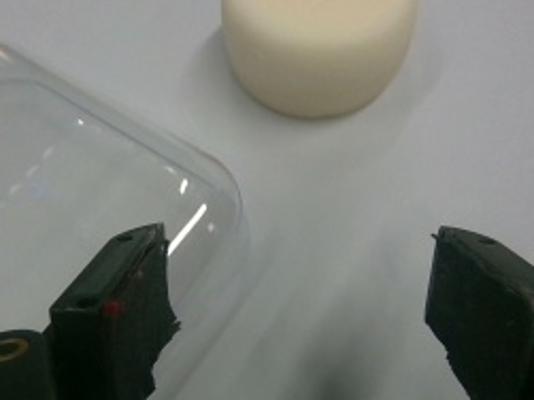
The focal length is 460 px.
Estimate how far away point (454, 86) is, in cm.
17.0
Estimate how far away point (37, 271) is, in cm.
15.4
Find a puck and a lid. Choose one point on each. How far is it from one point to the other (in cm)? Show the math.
Puck: pixel (320, 43), depth ≈ 13.6 cm
Lid: pixel (18, 213), depth ≈ 16.4 cm
Gap in the image plane ≈ 11.4 cm
Depth gap = 16.4 - 13.6 = 2.8 cm
Distance = √(gap in the image plane² + depth gap²) = √(11.4² + 2.8²) = 11.7 cm
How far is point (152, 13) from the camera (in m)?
0.199
